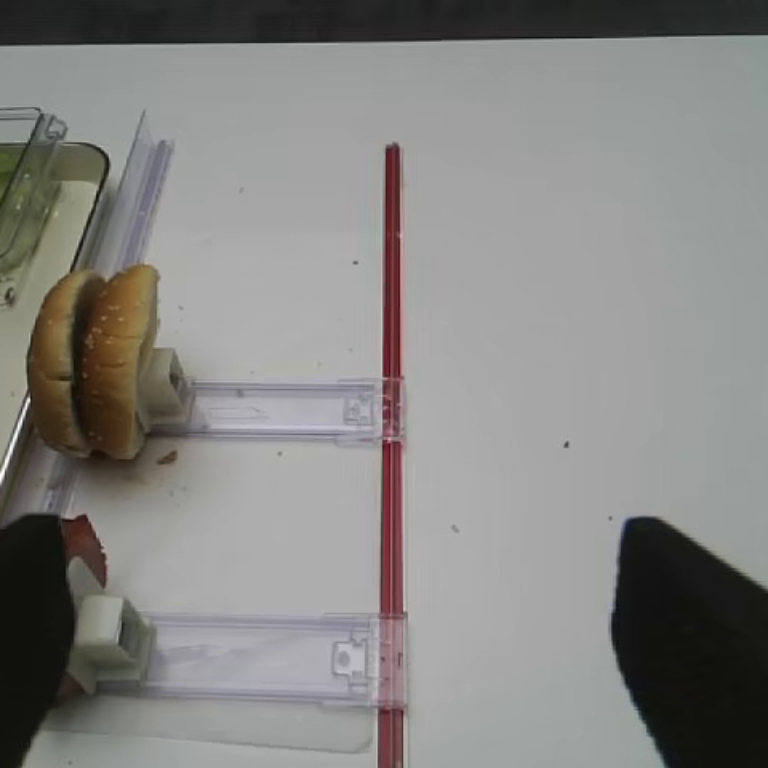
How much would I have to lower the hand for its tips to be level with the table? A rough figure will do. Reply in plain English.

I'd estimate 229 millimeters.

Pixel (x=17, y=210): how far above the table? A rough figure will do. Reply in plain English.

It's 32 millimeters up.

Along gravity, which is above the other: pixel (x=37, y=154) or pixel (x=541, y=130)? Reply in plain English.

It's pixel (x=37, y=154).

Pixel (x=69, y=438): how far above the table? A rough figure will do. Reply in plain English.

It's 50 millimeters up.

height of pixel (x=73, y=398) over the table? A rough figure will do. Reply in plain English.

It's 65 millimeters up.

